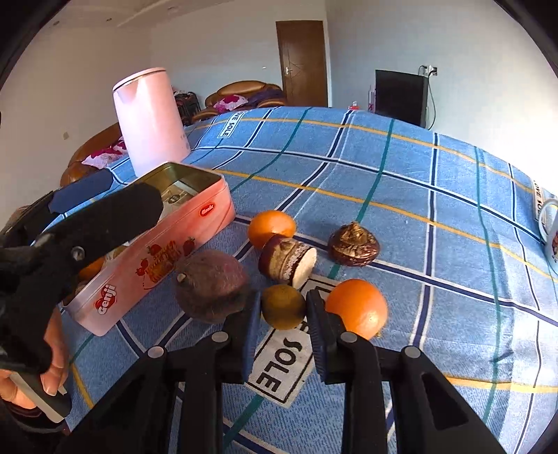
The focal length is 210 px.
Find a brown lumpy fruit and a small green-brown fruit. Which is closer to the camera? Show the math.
Brown lumpy fruit: pixel (354, 244), depth ≈ 15.5 cm
Small green-brown fruit: pixel (283, 306), depth ≈ 10.8 cm
Depths: 10.8 < 15.5
Closer: small green-brown fruit
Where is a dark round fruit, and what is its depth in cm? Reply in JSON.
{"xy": [211, 285], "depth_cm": 11.8}
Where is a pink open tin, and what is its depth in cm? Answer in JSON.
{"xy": [150, 265], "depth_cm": 15.7}
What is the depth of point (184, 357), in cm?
6.4
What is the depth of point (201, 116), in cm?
285.4
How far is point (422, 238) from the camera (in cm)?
17.6
